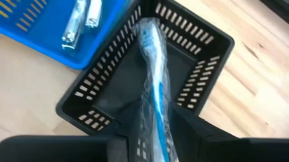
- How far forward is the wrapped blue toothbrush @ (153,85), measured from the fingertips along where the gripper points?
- around 0.031 meters
